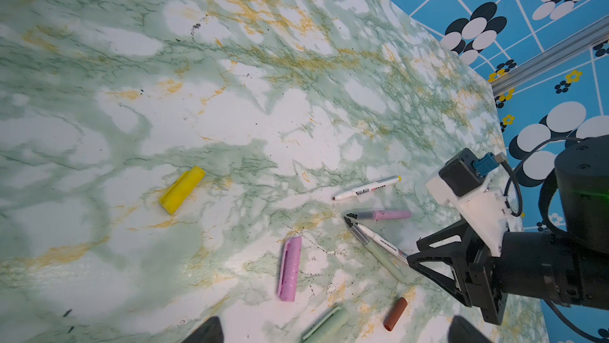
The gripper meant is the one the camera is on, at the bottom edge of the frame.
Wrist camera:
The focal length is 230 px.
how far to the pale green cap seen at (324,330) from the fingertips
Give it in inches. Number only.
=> 6.1
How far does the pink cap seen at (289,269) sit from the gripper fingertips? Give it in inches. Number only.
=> 5.4
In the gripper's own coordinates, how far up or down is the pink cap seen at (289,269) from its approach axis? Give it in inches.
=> down 2.8
